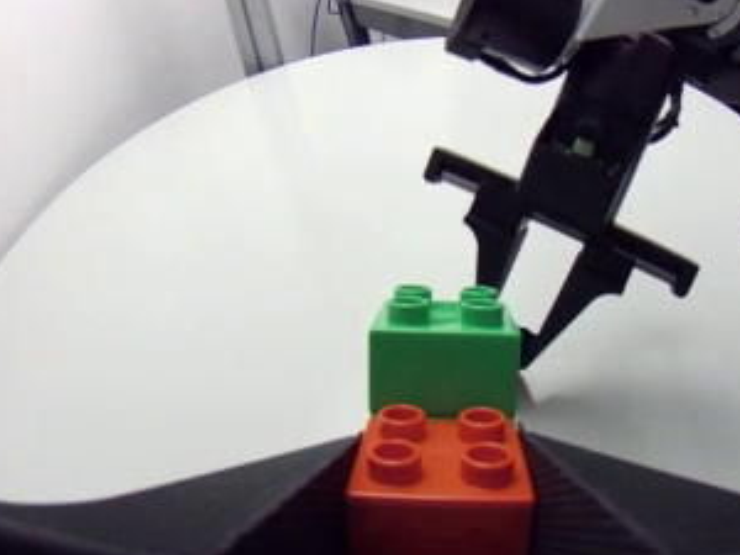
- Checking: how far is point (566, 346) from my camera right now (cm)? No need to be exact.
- 37 cm
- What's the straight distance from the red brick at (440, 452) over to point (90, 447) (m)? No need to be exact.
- 0.39 m
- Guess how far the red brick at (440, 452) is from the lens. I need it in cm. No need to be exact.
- 10 cm
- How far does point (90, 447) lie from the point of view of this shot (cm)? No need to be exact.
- 39 cm
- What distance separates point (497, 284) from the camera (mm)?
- 310 mm
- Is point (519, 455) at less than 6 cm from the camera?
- no
